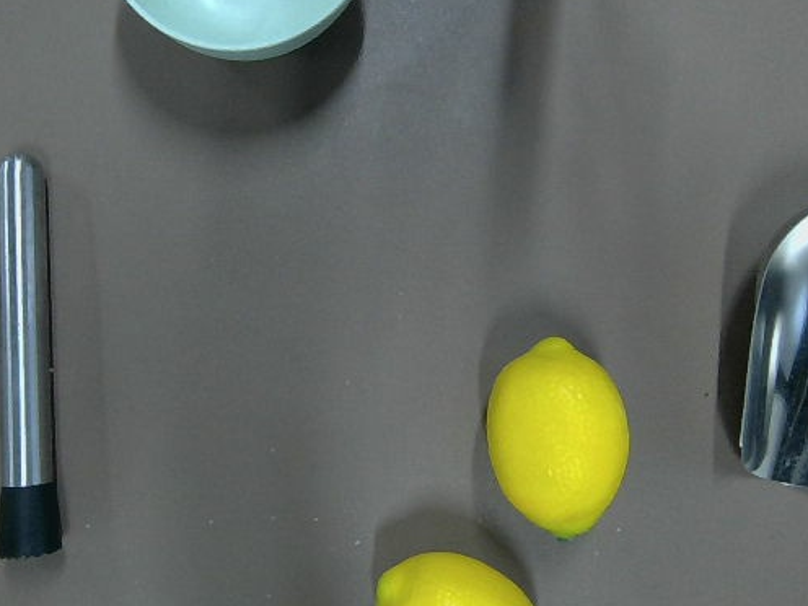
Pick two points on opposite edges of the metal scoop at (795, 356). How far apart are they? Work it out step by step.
Actual size ≈ 12.9 cm
Edges: (795, 225), (795, 484)
Size in the image = 484 - 225 = 259 px
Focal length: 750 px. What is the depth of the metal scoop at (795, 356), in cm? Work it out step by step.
Distance = focal length * actual size / size in the image = 750 * 12.9 / 259 = 37.4 cm
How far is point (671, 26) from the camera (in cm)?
40.2
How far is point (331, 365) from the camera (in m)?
0.398
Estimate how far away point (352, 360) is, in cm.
39.8
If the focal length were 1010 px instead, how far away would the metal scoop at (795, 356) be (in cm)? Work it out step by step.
Distance = focal length * actual size / size in the image = 1010 * 12.9 / 259 = 50.3 cm
